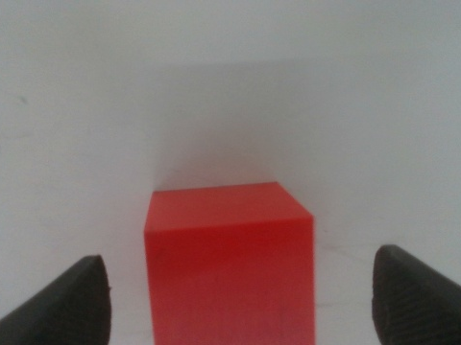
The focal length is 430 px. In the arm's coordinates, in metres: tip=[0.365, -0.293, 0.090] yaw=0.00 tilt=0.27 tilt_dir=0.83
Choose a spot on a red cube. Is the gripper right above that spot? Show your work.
Red cube: pixel (229, 261)
Spot straight below the gripper: (236, 265)
Gap right in the image ~ -0.003 m
Gap up in the image ~ 0.002 m
Image right, in the arm's axes = (cos(yaw), sin(yaw)) = (cos(0.00), sin(0.00)) = (1.000, 0.000)
Image up, in the arm's axes = (-sin(yaw), cos(yaw)) = (0.000, 1.000)
Move = gap right * image right + gap up * image up = -0.003 * (1.000, 0.000) + 0.002 * (0.000, 1.000) = (-0.003, 0.002) m
Target = tip + move = (0.365, -0.293) + (-0.003, 0.002) = (0.362, -0.291) m
Distance to move = sqrt((-0.003)**2 + 0.002**2) = 0.004 m
Lined up (within 0.02 m)? 0.004 < 0.02, so yes
